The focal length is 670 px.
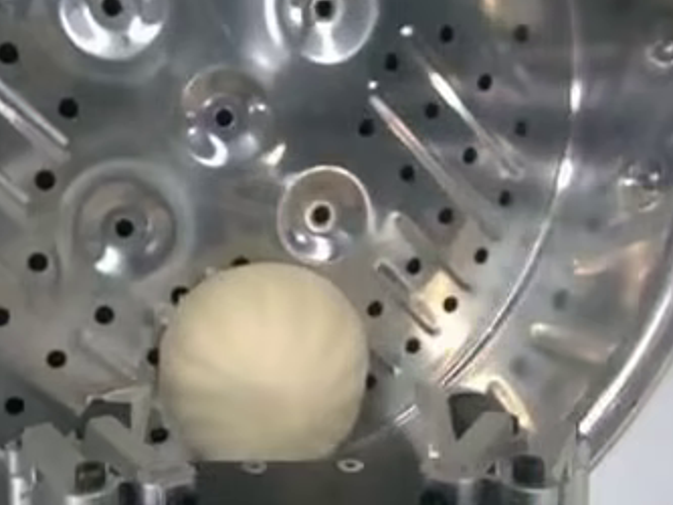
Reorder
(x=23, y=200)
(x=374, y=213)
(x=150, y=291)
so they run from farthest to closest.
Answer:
(x=374, y=213) → (x=150, y=291) → (x=23, y=200)

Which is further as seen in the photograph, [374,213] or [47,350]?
[374,213]

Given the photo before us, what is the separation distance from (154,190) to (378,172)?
0.085 m

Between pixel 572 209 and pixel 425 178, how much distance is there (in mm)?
60

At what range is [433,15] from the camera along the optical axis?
0.250m

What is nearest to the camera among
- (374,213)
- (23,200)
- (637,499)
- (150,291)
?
(23,200)

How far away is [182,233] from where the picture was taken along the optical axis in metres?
0.233

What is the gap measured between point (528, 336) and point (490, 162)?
0.232 feet

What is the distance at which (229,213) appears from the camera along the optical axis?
0.779 ft

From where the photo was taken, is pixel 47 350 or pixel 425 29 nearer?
pixel 47 350

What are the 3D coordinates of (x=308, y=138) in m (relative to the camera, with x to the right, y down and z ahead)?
(-0.011, -0.042, 0.243)

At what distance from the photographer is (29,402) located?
0.226 metres

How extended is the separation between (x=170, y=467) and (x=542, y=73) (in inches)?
8.02

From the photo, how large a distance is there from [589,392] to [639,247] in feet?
0.178

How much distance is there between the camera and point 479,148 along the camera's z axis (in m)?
0.270

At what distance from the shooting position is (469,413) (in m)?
0.197

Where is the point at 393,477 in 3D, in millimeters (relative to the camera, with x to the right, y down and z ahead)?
(13, 53, 161)

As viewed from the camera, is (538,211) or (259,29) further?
(538,211)

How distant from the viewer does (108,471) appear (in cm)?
14.8

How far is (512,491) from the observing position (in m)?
0.153

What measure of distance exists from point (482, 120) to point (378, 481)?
15.8 cm

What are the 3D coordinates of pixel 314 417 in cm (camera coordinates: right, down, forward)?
(-0.8, 5.9, 24.0)

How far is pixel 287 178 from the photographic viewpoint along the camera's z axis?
0.243 metres
